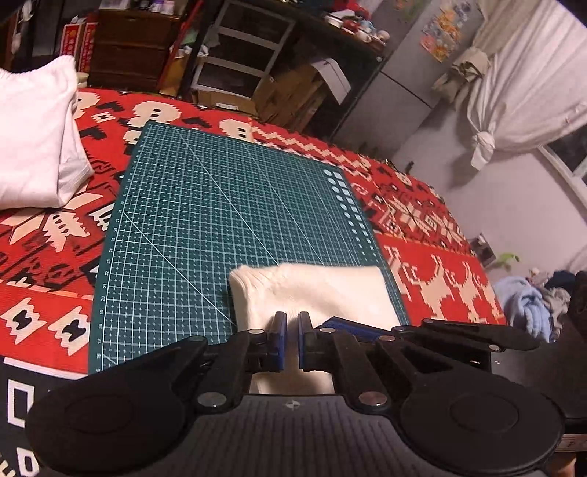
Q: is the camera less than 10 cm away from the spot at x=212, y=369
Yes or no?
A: Yes.
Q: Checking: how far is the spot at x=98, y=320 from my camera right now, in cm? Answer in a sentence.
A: The spot at x=98, y=320 appears at a camera distance of 14.1 cm.
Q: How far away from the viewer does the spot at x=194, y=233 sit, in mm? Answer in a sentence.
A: The depth of the spot at x=194, y=233 is 220 mm.
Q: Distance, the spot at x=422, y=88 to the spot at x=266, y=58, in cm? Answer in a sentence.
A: The spot at x=422, y=88 and the spot at x=266, y=58 sit about 97.7 cm from each other.
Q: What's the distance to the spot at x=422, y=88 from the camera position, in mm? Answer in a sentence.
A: The camera sees the spot at x=422, y=88 at a depth of 1312 mm.
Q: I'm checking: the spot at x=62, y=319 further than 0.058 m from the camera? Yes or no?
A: Yes.
